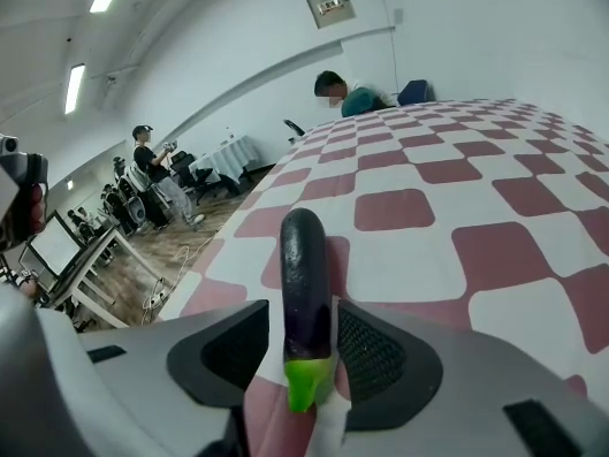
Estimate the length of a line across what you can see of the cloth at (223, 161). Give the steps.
Actual size ~ 51.9 cm
Opposite edges: (216, 148), (236, 182)
Size in the image = sqrt((236 - 216)**2 + (182 - 148)**2) = 39 px
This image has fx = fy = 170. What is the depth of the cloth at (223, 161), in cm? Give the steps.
Distance = focal length * actual size / size in the image = 170 * 51.9 / 39 = 226.2 cm
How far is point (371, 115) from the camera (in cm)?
60.5
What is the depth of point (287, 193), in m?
0.301
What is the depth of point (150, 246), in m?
2.405
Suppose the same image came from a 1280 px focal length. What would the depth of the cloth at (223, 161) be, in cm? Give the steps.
Distance = focal length * actual size / size in the image = 1280 * 51.9 / 39 = 1703.4 cm
